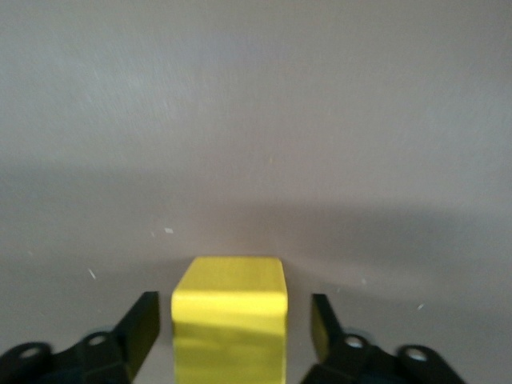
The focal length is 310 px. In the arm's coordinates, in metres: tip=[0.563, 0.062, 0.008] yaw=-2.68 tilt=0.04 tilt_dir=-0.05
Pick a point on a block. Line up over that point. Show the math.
Block: at (230, 320)
Spot straight below the gripper: (237, 305)
Error right in the picture ~ 0.000 m
Error up in the picture ~ 0.010 m, after correcting for the viewing angle (in raw pixels, the point is below the landing spot)
Picture right, in the arm's axes = (cos(yaw), sin(yaw)) = (cos(-2.68), sin(-2.68)) = (-0.895, -0.445)
Picture up, in the arm's axes = (-sin(yaw), cos(yaw)) = (0.445, -0.895)
Move = error right * picture right + error up * picture up = 0.000 * (-0.895, -0.445) + 0.010 * (0.445, -0.895) = (0.004, -0.009) m
New position = tip + move = (0.563, 0.062) + (0.004, -0.009) = (0.567, 0.053) m
Length of the move = sqrt(0.004**2 + (-0.009)**2) = 0.010 m
Lined up before the move (within 0.02 m)? 0.010 < 0.02, so yes
